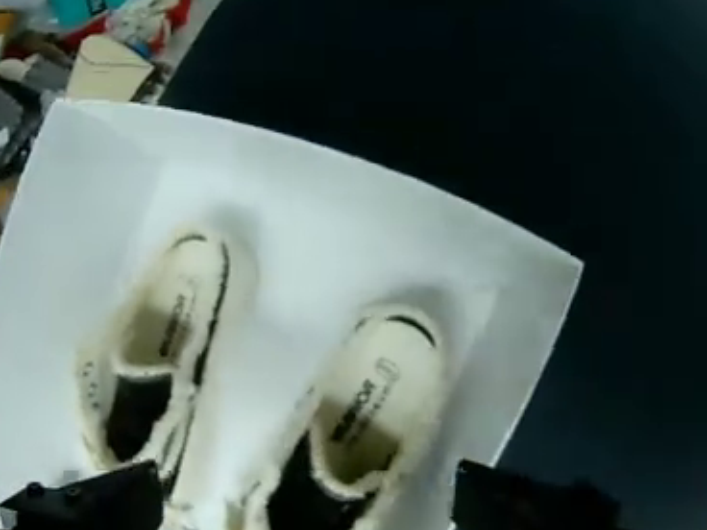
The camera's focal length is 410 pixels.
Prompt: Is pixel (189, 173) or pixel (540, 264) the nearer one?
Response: Pixel (540, 264).

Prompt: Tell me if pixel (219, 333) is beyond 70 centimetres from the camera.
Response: No.

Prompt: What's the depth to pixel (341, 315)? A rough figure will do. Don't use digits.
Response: Twenty-nine centimetres.

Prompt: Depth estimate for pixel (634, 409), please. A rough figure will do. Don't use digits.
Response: Twenty-six centimetres.

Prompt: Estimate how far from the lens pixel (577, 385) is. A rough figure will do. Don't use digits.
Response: Twenty-seven centimetres.

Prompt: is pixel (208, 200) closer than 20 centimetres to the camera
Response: No.

